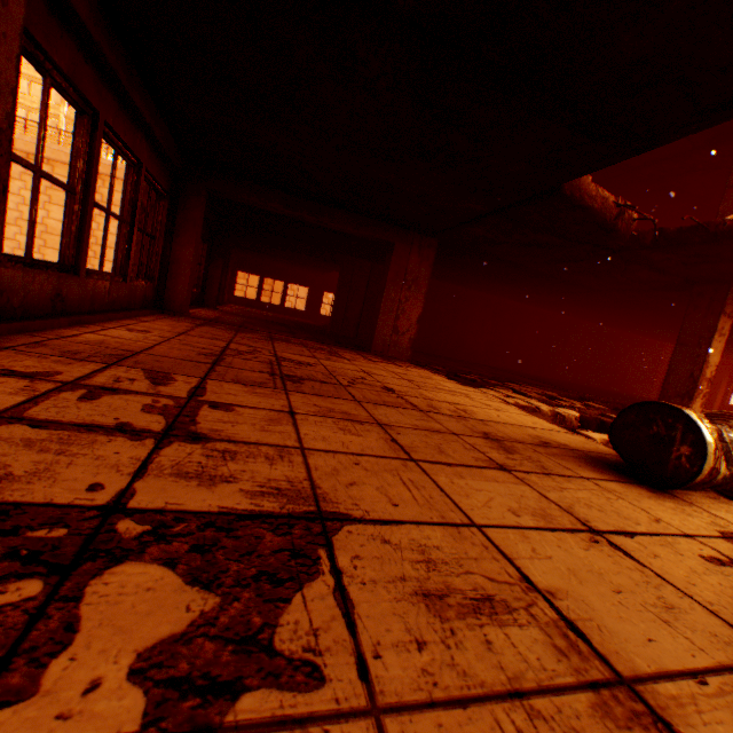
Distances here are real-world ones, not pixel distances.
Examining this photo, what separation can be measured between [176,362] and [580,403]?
23.9 feet

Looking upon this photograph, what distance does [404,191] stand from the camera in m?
5.53

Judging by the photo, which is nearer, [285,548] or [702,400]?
[285,548]

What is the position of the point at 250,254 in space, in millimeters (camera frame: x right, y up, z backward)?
(-5739, 5513, -18094)

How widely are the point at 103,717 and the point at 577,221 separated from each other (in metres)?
6.27

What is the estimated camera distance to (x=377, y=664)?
0.68 meters

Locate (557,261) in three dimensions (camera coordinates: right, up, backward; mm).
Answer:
(4010, 2204, -7707)

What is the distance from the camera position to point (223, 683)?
59 centimetres

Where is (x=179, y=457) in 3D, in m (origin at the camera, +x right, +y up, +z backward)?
(-0.67, -0.32, -1.31)

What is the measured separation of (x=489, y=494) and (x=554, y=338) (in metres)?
15.6

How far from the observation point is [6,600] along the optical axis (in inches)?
25.3

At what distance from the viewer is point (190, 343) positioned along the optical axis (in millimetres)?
3916

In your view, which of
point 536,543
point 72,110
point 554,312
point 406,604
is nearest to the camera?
point 406,604

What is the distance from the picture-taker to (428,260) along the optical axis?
7.88m

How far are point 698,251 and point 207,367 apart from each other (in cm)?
695

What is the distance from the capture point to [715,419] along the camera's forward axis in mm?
2479

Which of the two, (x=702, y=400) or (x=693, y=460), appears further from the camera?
(x=702, y=400)

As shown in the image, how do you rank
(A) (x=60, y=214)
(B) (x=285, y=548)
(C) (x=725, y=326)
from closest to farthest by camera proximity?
1. (B) (x=285, y=548)
2. (C) (x=725, y=326)
3. (A) (x=60, y=214)

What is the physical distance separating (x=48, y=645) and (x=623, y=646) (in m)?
1.16

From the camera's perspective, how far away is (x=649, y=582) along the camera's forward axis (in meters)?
1.17

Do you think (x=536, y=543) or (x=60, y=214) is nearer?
(x=536, y=543)

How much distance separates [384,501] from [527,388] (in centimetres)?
740

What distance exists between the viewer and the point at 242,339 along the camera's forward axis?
17.2ft
